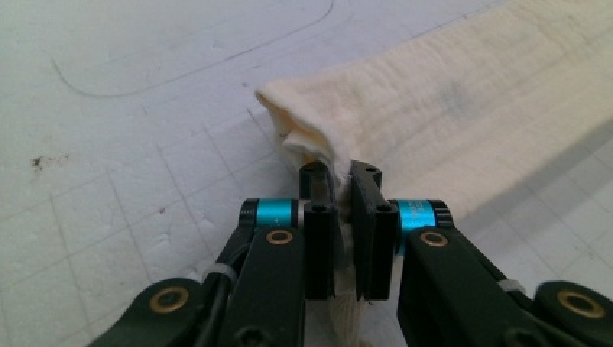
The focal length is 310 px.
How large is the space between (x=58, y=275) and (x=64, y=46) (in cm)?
10.8

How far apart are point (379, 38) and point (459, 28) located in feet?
0.14

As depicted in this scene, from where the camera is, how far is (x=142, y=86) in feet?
0.45

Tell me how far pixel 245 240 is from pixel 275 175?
44 mm

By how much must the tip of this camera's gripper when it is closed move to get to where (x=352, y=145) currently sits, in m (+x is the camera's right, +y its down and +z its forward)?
(0.007, -0.017, -0.002)

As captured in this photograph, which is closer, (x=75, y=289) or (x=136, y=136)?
(x=75, y=289)

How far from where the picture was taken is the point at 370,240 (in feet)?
0.25

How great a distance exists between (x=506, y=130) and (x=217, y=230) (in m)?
0.12

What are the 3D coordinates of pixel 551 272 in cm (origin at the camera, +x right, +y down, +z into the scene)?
(8.8, 3.5, 11.1)

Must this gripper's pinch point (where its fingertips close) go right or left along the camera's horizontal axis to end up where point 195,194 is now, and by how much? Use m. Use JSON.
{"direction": "left", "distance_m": 0.050}

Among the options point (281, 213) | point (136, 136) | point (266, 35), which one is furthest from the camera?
point (266, 35)

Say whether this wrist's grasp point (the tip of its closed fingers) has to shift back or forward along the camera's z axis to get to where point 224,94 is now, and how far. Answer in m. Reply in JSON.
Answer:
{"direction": "forward", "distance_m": 0.024}

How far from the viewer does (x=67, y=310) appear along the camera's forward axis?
3.71 inches

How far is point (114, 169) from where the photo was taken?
0.385 ft

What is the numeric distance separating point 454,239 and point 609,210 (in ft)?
0.34

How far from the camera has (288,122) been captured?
4.37 inches

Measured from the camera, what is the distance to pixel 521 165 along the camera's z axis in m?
0.13

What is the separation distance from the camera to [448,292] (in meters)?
0.05

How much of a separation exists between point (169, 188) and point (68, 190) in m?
0.04

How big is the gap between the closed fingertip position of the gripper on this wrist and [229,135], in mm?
49

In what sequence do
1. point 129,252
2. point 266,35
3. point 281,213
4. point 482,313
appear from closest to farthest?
point 482,313 → point 281,213 → point 129,252 → point 266,35

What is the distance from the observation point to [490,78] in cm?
14.8

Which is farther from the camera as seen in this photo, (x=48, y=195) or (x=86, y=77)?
(x=86, y=77)

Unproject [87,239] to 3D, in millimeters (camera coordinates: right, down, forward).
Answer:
(-74, 22, 104)

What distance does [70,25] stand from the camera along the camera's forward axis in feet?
0.50

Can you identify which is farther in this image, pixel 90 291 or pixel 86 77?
pixel 86 77

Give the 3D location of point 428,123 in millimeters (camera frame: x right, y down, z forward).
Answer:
(49, -20, 125)
